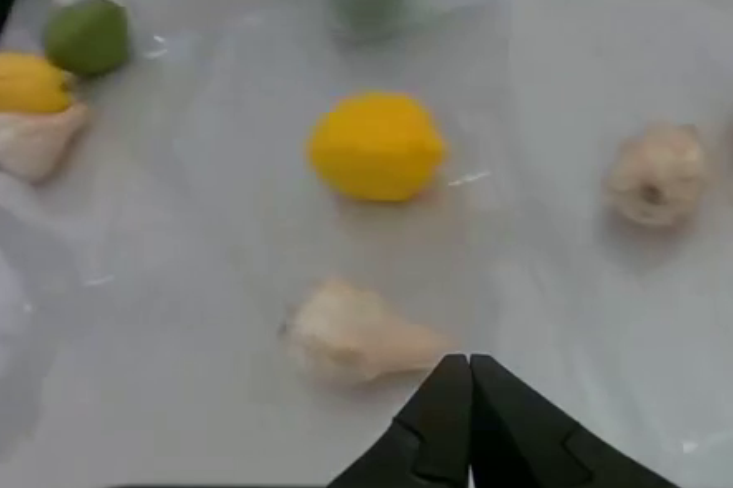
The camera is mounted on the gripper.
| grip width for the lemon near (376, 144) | 6.4 cm. |
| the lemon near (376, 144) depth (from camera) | 24.1 cm. |
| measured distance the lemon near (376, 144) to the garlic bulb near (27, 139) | 22.3 cm. |
